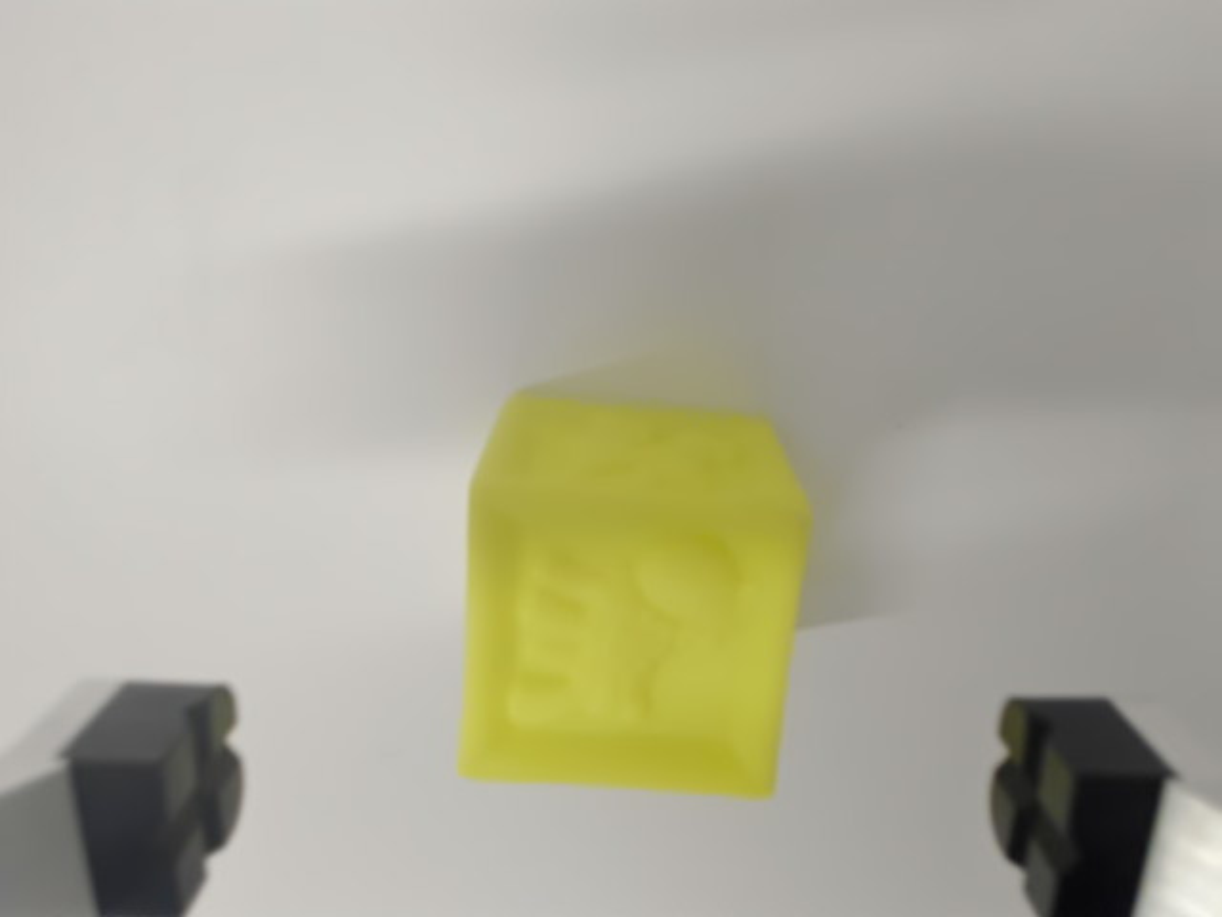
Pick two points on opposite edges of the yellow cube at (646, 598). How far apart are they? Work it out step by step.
Actual size: about 5.2 cm
Edges: (470, 584), (795, 611)
Size in the image = sqrt((795 - 470)^2 + (611 - 584)^2) = 326 px
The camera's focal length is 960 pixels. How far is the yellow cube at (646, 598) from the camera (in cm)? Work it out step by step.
Depth = focal length * actual size / size in the image = 960 * 5.2 / 326 = 15.3 cm
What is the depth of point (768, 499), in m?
0.152
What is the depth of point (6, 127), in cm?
18.8
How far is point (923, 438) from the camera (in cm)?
20.3
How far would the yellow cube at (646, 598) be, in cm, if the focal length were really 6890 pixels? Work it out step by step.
Depth = focal length * actual size / size in the image = 6890 * 5.2 / 326 = 109.9 cm
